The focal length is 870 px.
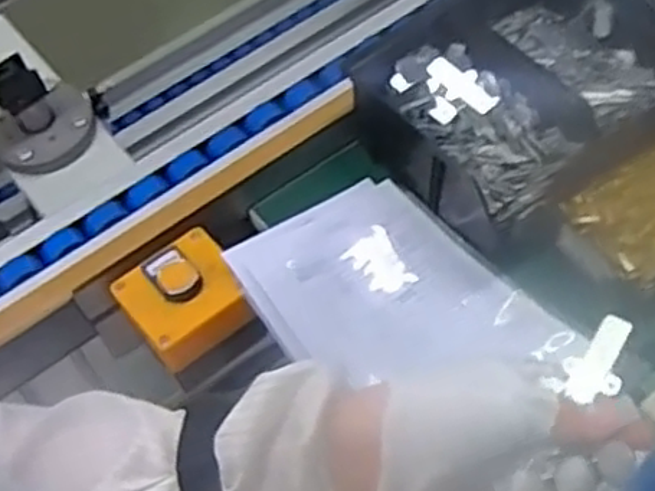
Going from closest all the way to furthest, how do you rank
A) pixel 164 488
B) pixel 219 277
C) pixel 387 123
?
pixel 164 488, pixel 219 277, pixel 387 123

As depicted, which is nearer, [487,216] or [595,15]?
[487,216]

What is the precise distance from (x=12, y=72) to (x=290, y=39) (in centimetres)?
59.4

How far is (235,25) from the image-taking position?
1.277m

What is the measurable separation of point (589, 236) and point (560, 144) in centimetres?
8.0

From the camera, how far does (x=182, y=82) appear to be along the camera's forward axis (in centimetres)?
122.9

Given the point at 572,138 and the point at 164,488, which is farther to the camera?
the point at 572,138

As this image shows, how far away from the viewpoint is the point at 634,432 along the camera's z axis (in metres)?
0.363

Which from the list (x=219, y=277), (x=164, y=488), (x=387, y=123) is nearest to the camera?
(x=164, y=488)

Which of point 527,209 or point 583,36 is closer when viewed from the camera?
point 527,209

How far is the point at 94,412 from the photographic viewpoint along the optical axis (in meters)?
0.420

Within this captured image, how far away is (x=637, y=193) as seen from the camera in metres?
0.617

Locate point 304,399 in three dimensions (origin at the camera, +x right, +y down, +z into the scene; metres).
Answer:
(-0.010, 0.069, 0.380)

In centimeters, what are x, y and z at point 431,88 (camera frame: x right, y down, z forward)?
(7.8, -11.6, 66.7)

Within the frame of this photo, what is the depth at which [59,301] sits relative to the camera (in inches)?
23.69

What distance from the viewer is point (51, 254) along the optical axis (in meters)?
0.653

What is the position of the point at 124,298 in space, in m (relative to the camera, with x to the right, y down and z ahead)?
(-0.140, 0.038, 0.600)

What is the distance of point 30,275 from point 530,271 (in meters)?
0.364

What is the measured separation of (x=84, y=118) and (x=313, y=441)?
54.3 cm

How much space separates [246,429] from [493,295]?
11.44 inches

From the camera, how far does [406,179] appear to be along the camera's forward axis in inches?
26.72

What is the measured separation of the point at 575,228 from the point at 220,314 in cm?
25.1

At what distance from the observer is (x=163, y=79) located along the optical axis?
1260 mm
